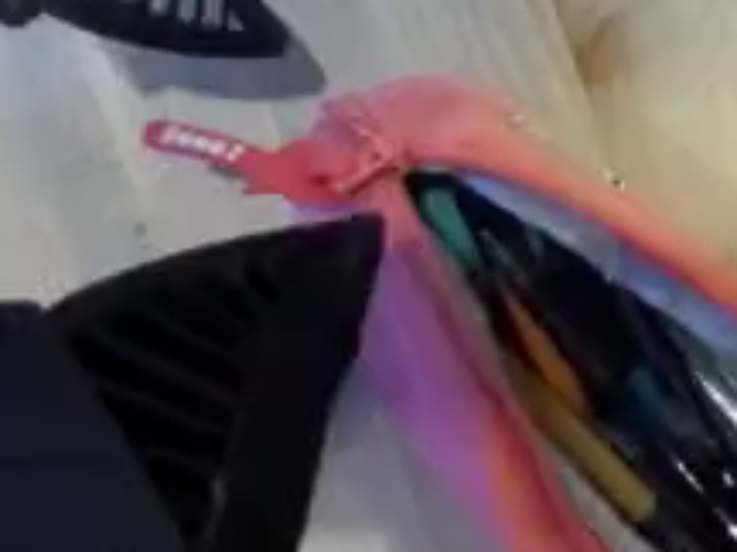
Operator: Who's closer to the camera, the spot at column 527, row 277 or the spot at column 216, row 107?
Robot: spot at column 527, row 277
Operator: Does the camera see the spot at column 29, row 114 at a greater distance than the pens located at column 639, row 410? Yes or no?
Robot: Yes
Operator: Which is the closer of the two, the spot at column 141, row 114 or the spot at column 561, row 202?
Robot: spot at column 561, row 202
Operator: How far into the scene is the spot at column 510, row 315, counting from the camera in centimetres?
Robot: 32.3
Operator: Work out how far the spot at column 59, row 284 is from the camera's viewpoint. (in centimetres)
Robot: 39.4
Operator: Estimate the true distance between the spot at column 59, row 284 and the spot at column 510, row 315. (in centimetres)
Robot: 14.2
